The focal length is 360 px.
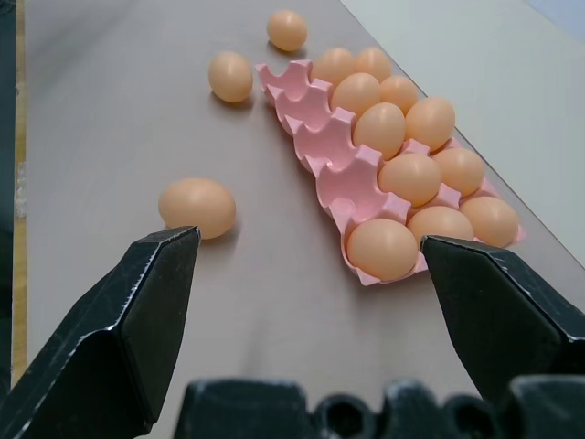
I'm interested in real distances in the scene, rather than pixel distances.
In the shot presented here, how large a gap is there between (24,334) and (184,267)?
161 mm

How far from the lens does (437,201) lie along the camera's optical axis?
0.25 m

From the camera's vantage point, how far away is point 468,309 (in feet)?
0.26

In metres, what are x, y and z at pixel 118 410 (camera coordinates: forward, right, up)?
(0.060, -0.029, -0.032)

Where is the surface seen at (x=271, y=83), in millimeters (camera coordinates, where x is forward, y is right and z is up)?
(334, -16, 124)

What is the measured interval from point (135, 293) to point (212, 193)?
164mm

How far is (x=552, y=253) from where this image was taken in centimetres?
28.2

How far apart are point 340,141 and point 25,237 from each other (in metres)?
0.23

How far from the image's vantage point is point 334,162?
0.28 meters

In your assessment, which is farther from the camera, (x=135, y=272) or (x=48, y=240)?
(x=48, y=240)

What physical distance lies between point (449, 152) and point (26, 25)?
0.42 m

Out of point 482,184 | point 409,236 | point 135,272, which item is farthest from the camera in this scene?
point 482,184

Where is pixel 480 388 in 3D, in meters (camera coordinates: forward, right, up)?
(0.076, 0.041, -0.036)

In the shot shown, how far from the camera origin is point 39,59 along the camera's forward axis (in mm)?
334

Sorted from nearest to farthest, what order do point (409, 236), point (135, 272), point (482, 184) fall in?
point (135, 272) < point (409, 236) < point (482, 184)

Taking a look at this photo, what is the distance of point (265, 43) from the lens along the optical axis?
1.348ft

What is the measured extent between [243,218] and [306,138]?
8.1cm

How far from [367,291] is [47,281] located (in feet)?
0.64

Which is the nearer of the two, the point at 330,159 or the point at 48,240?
the point at 48,240

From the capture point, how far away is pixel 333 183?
0.25 metres

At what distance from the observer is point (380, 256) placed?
0.21 metres

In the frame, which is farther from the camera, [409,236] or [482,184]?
[482,184]

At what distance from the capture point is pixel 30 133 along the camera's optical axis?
10.95 inches
